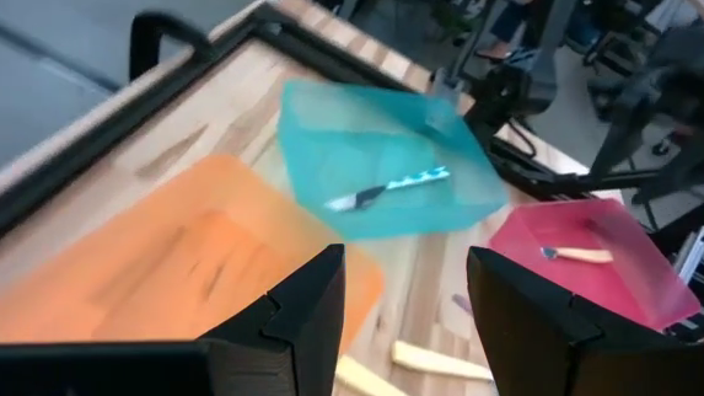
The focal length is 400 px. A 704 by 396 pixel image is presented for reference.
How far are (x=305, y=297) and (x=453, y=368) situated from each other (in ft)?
1.17

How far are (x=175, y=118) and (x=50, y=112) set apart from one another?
47.40 inches

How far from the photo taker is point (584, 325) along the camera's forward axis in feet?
0.20

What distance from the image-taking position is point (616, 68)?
4.02m

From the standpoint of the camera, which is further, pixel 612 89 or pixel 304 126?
pixel 304 126

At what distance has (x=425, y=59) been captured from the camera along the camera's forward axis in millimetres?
2248

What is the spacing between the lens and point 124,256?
329 mm

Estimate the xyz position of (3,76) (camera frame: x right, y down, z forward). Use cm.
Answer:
(-113.8, -39.6, 133.6)

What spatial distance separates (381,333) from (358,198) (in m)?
0.16

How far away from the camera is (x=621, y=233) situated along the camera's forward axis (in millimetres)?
595

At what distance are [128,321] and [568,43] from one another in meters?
2.46

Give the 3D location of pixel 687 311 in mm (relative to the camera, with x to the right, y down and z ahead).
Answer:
(443, 150, 502)

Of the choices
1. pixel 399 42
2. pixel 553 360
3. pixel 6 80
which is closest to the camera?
pixel 553 360

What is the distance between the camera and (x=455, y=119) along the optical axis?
561mm

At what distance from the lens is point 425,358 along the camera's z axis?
0.37 m

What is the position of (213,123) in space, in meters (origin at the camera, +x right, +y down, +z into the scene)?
(-0.155, -0.083, 0.451)

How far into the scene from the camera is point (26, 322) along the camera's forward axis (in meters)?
0.28

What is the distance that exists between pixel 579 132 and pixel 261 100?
3.10m

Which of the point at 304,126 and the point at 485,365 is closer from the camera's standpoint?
the point at 485,365

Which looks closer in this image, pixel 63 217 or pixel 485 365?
pixel 63 217

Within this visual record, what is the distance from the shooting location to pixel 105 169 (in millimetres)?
367

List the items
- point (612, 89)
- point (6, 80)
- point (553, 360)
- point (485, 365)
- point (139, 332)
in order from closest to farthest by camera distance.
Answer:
point (553, 360) < point (139, 332) < point (612, 89) < point (485, 365) < point (6, 80)

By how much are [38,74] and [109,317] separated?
4.940ft
